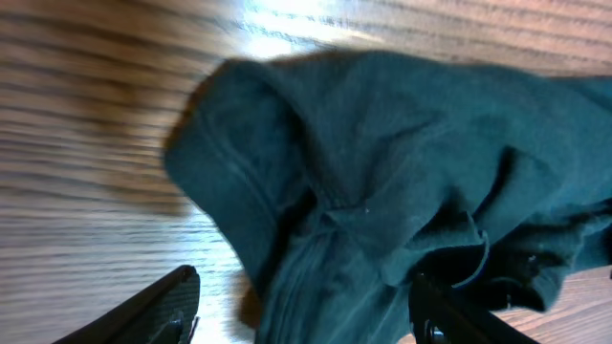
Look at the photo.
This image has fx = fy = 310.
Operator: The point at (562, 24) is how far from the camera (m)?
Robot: Estimated at 0.126 m.
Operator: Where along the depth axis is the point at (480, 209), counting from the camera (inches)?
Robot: It's roughly 4.9 in from the lens.
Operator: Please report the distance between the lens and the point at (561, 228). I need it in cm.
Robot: Around 15.6 cm.
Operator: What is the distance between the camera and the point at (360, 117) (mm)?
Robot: Approximately 94 mm.
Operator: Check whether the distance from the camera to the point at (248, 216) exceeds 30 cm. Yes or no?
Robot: no
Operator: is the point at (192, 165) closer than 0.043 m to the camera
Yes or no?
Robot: no
